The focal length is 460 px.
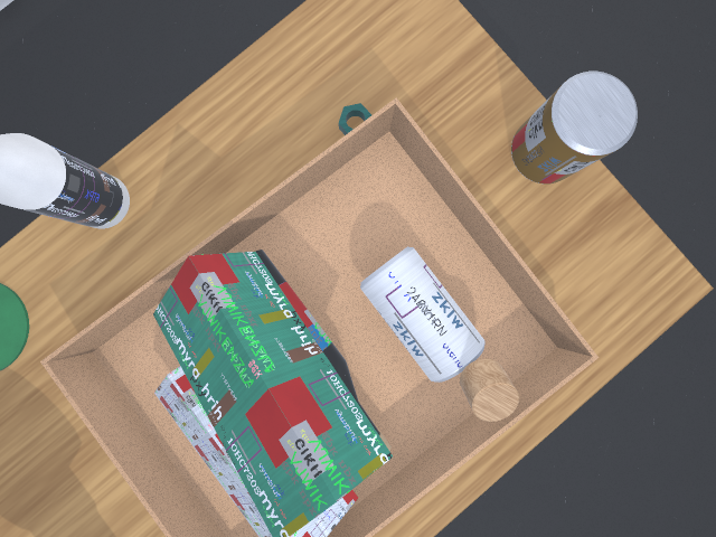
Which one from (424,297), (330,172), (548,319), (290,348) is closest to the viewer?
(290,348)

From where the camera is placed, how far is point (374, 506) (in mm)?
442

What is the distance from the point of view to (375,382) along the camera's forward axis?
480mm

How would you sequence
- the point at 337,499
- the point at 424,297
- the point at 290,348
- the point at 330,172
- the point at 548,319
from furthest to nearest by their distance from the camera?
the point at 330,172, the point at 548,319, the point at 424,297, the point at 290,348, the point at 337,499

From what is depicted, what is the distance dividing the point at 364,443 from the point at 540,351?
0.816 ft

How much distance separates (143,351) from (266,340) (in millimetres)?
215

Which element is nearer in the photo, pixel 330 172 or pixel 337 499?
pixel 337 499

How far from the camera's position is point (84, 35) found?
121.7 centimetres

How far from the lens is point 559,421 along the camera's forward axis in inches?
19.01

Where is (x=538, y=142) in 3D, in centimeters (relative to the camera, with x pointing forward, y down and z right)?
(42.8, -11.8, 16.9)

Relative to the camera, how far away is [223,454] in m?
0.38

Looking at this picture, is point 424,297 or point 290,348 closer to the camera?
point 290,348

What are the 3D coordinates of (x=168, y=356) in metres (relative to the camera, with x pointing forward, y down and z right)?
(0.480, 0.092, -0.199)

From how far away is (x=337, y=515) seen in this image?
0.40m

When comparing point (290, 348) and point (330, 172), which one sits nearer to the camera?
point (290, 348)

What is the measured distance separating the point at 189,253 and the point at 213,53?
1.01 metres

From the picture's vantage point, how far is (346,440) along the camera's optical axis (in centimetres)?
31.8

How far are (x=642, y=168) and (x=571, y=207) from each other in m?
0.91

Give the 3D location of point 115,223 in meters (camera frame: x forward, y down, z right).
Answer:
(0.487, -0.048, -0.257)

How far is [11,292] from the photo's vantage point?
48.1 centimetres

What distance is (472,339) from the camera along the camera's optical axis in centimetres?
42.5

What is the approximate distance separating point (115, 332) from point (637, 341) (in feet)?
1.80

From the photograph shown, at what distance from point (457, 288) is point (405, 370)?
0.10m
